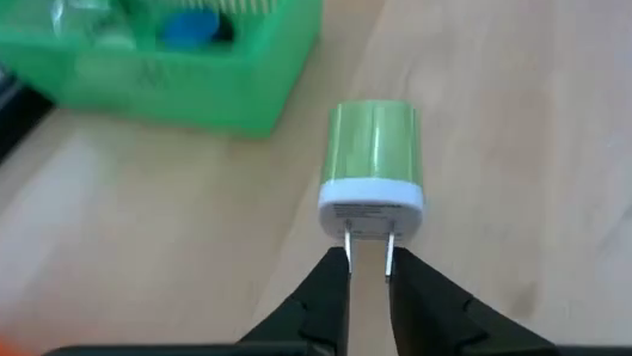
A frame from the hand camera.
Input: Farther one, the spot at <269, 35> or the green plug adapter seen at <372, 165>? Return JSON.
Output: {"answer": "spot at <269, 35>"}
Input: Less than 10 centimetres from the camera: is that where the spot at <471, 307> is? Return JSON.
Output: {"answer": true}
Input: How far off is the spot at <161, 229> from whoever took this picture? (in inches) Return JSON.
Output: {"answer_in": 6.4}
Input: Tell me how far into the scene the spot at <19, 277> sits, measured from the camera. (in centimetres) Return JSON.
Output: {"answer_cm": 15.9}
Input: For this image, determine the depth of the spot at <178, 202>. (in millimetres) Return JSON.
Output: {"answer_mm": 169}
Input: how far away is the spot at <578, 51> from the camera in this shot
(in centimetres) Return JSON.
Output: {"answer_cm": 18.4}
